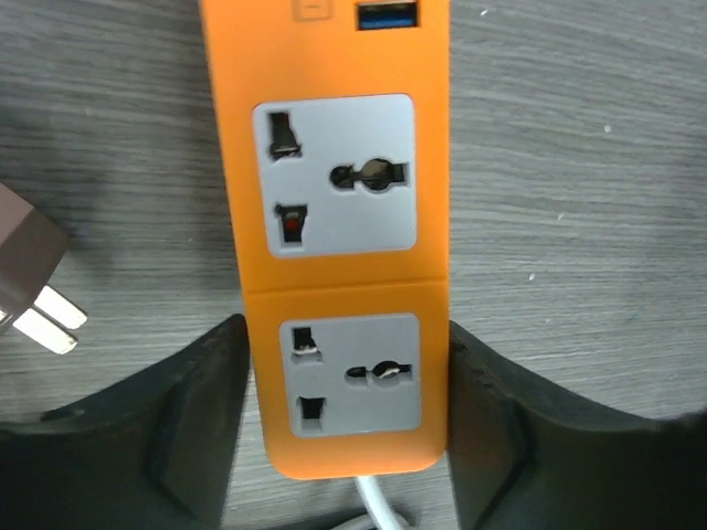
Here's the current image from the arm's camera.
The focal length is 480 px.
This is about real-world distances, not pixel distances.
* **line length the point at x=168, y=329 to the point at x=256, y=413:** 5.3 cm
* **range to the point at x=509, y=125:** 16.5 cm
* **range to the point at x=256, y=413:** 18.8 cm
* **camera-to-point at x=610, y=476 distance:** 5.3 cm
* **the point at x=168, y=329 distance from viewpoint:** 16.0 cm
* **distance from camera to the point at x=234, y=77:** 8.8 cm
